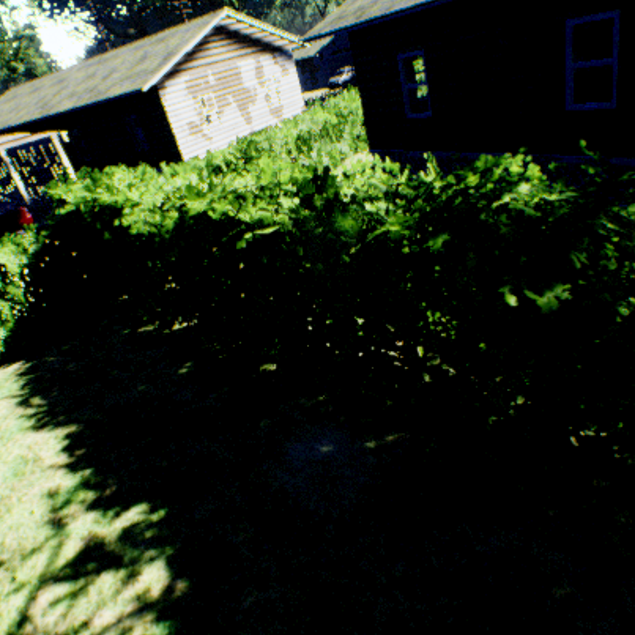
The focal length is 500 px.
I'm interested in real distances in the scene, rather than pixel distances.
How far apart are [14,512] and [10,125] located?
28.2 metres

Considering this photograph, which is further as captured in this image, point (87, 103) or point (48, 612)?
point (87, 103)

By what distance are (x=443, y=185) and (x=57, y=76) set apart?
1385 inches

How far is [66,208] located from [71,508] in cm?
635

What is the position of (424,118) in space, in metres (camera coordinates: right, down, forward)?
(2.94, -5.32, 13.89)

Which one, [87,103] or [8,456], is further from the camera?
[87,103]

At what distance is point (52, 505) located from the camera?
656cm

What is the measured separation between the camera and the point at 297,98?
1192 inches

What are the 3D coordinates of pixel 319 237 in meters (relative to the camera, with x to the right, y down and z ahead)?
(0.03, -0.74, 4.81)

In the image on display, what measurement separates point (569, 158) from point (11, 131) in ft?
103

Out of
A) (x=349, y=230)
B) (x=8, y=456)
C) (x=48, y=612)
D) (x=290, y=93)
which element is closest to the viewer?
(x=349, y=230)

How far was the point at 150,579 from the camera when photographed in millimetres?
5126

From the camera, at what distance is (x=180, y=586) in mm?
4949

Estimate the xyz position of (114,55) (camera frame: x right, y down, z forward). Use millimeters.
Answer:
(-11100, -14295, 28934)

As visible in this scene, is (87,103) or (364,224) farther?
(87,103)

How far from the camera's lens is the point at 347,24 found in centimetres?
1312

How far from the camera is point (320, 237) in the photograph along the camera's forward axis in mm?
4793

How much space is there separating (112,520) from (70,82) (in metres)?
30.0

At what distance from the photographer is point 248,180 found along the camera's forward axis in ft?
25.2

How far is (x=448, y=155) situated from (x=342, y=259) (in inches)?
395

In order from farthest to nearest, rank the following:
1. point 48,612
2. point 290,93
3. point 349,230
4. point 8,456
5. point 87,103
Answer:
point 290,93 > point 87,103 > point 8,456 > point 48,612 > point 349,230

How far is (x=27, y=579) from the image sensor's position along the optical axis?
555cm

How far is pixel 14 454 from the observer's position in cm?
786
